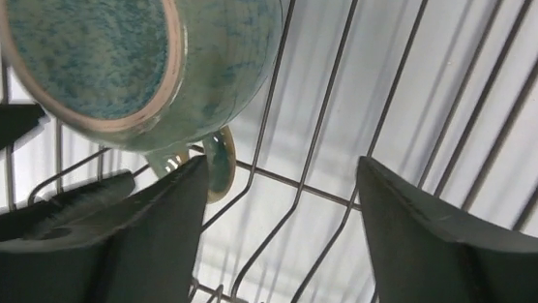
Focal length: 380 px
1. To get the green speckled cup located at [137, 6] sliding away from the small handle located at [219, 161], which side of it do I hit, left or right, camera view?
right
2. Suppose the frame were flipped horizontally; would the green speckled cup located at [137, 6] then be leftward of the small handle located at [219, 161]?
no
